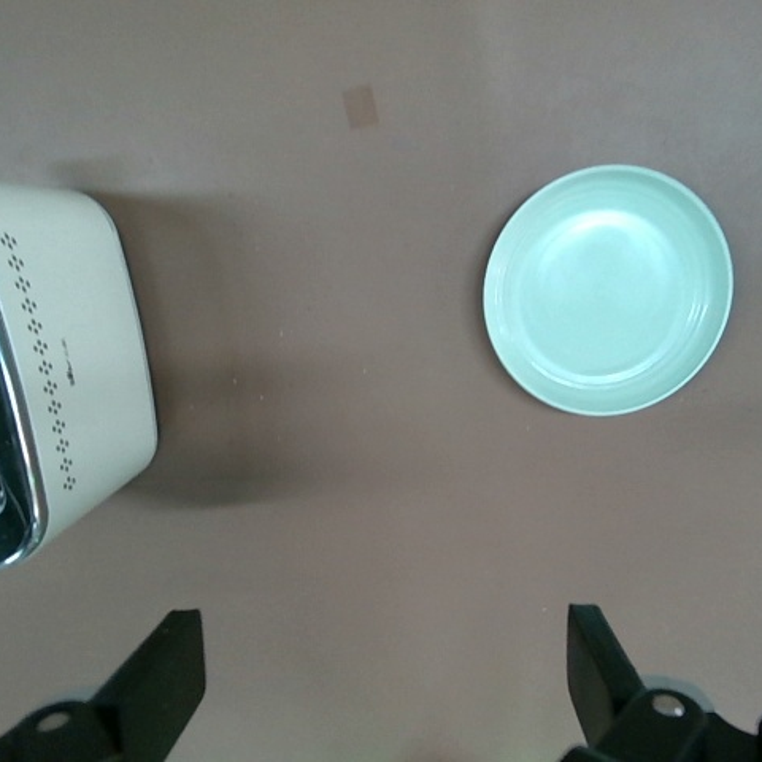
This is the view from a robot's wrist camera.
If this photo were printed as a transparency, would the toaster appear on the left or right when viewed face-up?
left
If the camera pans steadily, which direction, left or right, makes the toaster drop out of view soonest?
right
